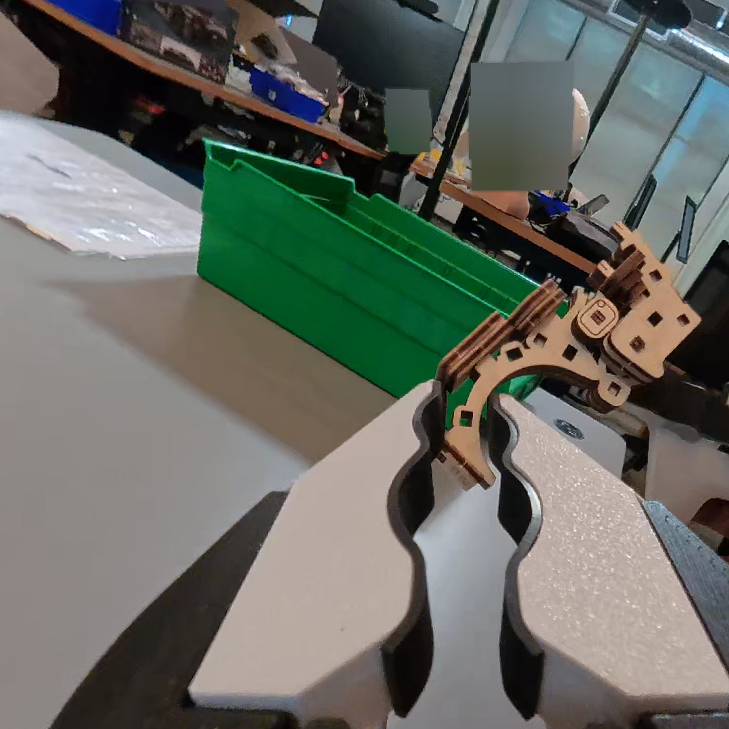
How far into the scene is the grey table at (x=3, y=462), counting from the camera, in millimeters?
246 mm
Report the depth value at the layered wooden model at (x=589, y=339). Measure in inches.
5.5 in
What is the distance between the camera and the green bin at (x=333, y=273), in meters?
0.432 m
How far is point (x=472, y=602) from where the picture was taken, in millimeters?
251 mm
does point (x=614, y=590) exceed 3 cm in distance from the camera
Yep
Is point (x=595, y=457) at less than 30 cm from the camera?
Nope
